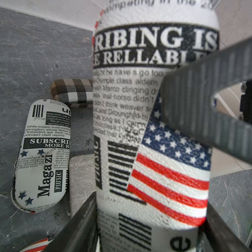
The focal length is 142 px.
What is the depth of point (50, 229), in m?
0.192
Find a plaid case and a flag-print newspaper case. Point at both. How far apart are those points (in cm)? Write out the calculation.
Plaid case: at (73, 92), depth ≈ 27.4 cm
Flag-print newspaper case: at (152, 131), depth ≈ 5.7 cm
Difference in the image plane ≈ 15.4 cm
Depth difference = 27.4 - 5.7 = 21.7 cm
Total distance = √(difference in the image plane² + depth difference²) = √(15.4² + 21.7²) = 26.6 cm
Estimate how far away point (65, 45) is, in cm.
37.8
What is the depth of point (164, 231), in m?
0.062
